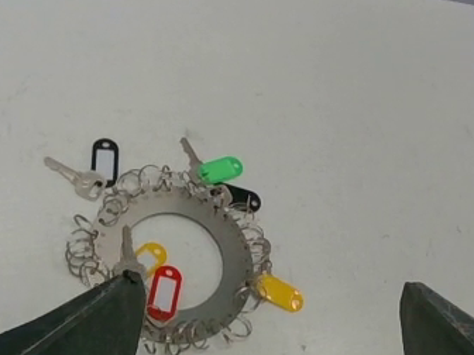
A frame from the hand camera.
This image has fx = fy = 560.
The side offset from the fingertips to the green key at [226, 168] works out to 5.7 centimeters to the left.
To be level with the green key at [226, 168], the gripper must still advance 29.1 centimeters.
